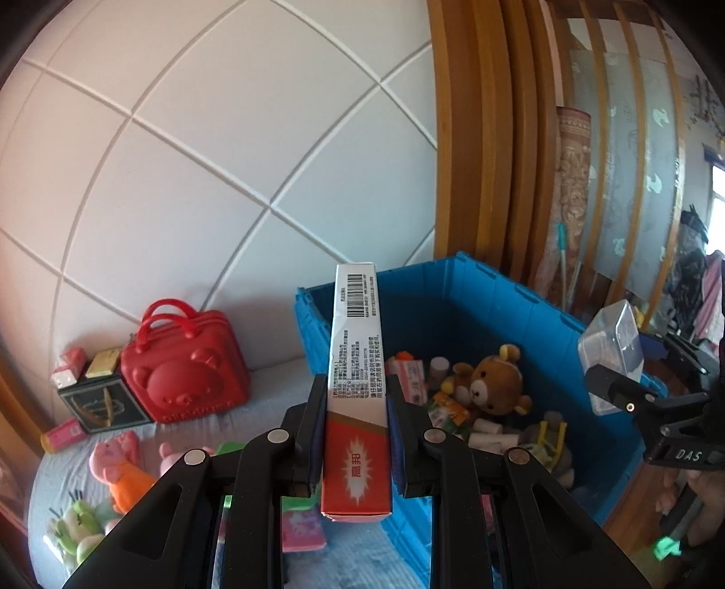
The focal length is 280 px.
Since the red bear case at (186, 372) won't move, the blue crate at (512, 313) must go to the left in the image to meet it.
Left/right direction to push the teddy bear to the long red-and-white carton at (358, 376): left.
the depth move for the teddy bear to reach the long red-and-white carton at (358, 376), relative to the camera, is closer
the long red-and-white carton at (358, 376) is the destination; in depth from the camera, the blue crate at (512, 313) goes closer
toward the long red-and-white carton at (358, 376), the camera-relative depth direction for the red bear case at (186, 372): closer
